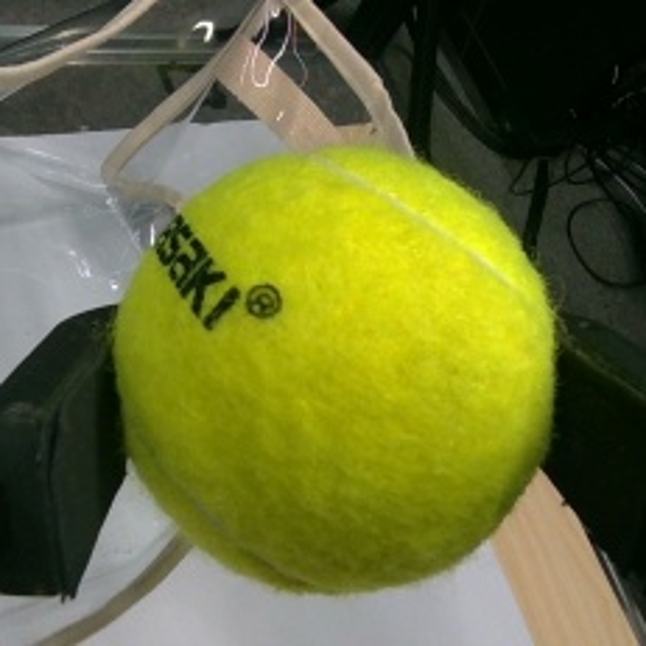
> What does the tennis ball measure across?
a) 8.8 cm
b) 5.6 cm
b)
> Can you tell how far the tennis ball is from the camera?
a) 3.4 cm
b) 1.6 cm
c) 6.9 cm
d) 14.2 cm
c)
